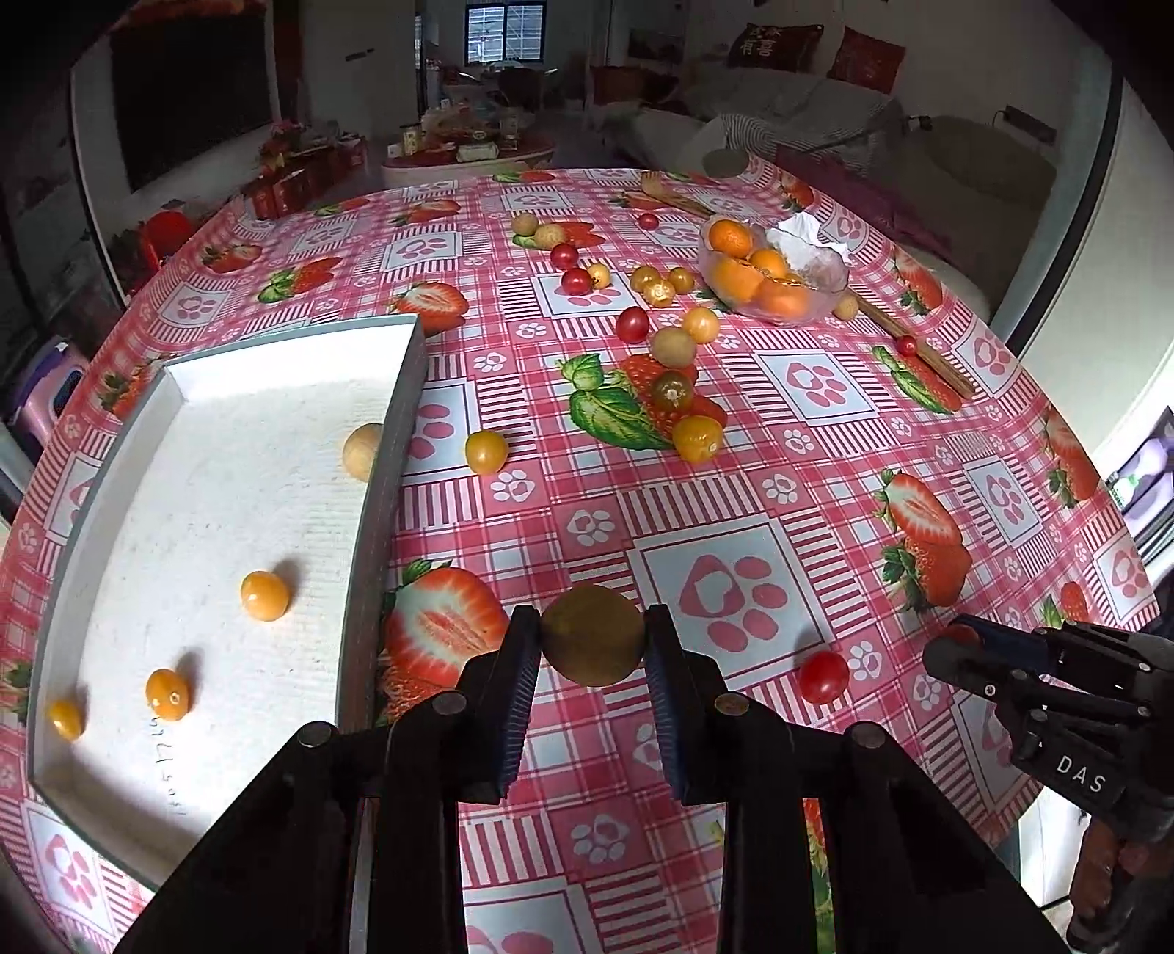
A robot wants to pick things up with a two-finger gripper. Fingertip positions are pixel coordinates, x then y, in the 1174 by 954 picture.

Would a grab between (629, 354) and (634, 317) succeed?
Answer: Yes

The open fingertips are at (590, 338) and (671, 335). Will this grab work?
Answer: Yes

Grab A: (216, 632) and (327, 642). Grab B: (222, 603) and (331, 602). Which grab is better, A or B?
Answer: B

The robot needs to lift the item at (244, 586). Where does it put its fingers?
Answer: [[246, 643], [299, 562]]

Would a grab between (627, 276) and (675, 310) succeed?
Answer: Yes

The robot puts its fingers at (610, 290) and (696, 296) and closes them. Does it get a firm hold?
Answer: No

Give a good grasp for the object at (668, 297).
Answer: [[622, 270], [682, 318]]

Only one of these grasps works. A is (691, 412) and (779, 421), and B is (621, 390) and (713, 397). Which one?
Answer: B

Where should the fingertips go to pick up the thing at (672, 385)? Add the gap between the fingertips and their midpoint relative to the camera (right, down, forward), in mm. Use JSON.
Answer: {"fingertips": [[630, 391], [710, 413]], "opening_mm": 45, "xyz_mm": [42, -54, 237]}

